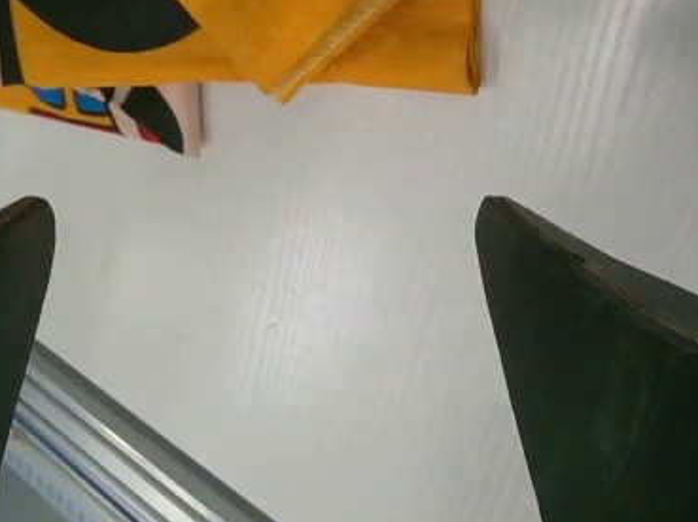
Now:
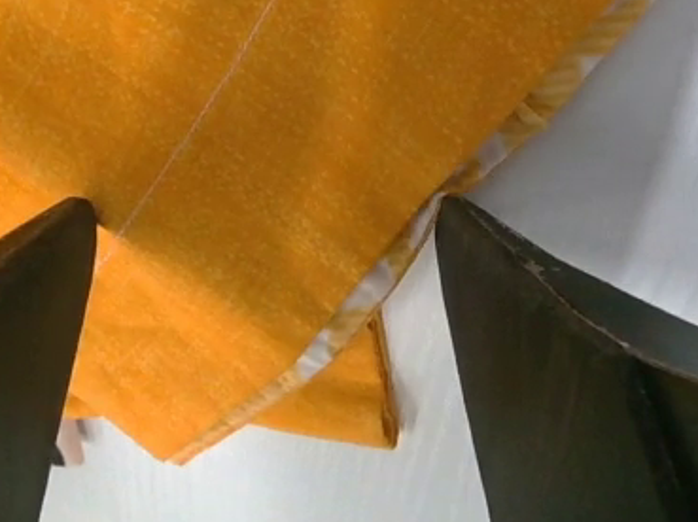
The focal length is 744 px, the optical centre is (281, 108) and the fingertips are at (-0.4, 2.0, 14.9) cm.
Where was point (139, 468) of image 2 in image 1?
[249, 155]
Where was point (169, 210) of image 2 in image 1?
out of view
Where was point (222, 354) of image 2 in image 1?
out of view
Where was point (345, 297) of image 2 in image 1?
out of view
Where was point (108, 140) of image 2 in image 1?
out of view
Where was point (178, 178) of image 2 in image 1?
out of view
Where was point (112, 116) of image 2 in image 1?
out of view
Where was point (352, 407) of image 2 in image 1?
[442, 45]
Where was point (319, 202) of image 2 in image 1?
out of view
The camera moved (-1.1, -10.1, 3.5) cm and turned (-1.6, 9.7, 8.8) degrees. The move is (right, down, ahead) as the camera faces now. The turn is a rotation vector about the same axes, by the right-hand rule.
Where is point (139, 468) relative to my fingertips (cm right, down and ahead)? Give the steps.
Same point in image 1: (249, 155)
Lens distortion: small
Without the rotation = (249, 155) rotated by (1.6, -9.7, -8.8) degrees = (127, 149)
Disparity in y = 149 − 468 = -319 px
Pixels from centre = 149 − 108 = 41 px
Depth = (focal length × move down − pixels from centre × move ahead) / disparity = (744 × (-10.1) − 41 × 3.5) / (-319) = (-7514.4 − 143.5) / (-319) = -7657.9 / (-319) = 24.0 cm
Right of the camera = (x − centre x) × depth / focal length = (139 − 281) × 24.0 / 744 = -4.6 cm
Down from the camera = (y − centre y) × depth / focal length = (468 − 108) × 24.0 / 744 = 11.6 cm
Offset = (right, down, depth) − fingertips = (-4.6, 11.6, 24.0) − (-0.4, 2.0, 14.9) = (-4.2, 9.6, 9.1) cm
Would closing now pinch that exact spot? no
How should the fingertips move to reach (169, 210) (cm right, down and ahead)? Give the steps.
Same point in image 1: out of view, so can't triangulate
Depth ≈ 15.7 cm
Right of the camera = (x − centre x) × depth / focal length = (169 − 281) × 15.7 / 744 = -2.4 cm
Down from the camera = (y − centre y) × depth / focal length = (210 − 108) × 15.7 / 744 = 2.2 cm
Offset = (right, down, depth) − fingertips = (-2.4, 2.2, 15.7) − (-0.4, 2.0, 14.9) = (-2.0, 0.2, 0.8) cm
Would closing now pinch that exact spot? yes
